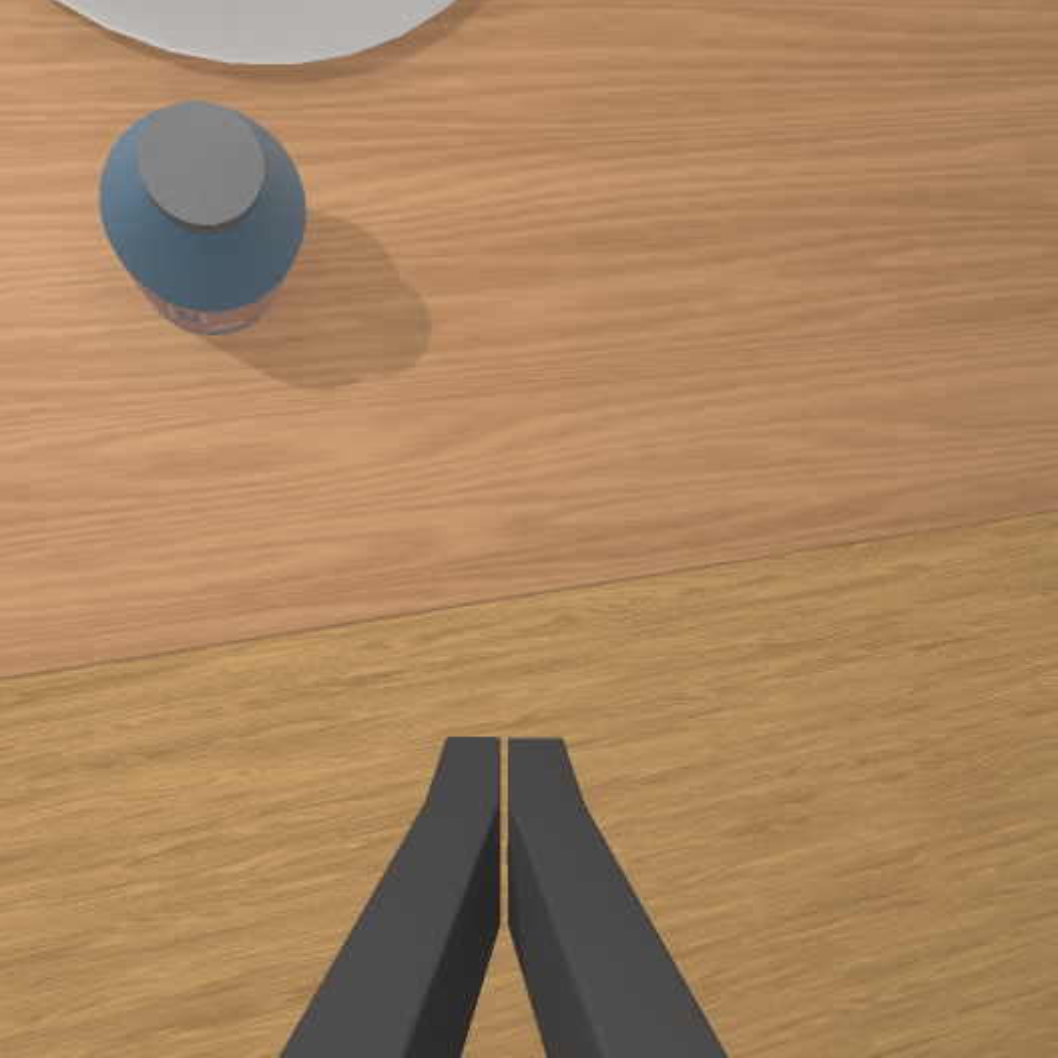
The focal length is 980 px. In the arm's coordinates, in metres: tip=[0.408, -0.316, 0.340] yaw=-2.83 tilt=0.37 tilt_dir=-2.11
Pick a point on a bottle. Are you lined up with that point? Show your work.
Bottle: pixel (203, 197)
Where the gripper would land: (320, 542)
Error right in the picture ~ -0.044 m
Error up in the picture ~ 0.112 m
Picture right, in the arm's axes = (cos(yaw), sin(yaw)) = (cos(-2.83), sin(-2.83)) = (-0.952, -0.307)
Picture up, in the arm's axes = (-sin(yaw), cos(yaw)) = (0.307, -0.952)
Move = error right * picture right + error up * picture up = -0.044 * (-0.952, -0.307) + 0.112 * (0.307, -0.952) = (0.076, -0.093) m
Target = tip + move = (0.408, -0.316) + (0.076, -0.093) = (0.484, -0.409) m
Distance to move = sqrt(0.076**2 + (-0.093)**2) = 0.120 m
Lined up (within 0.02 m)? 0.120 >= 0.02, so no
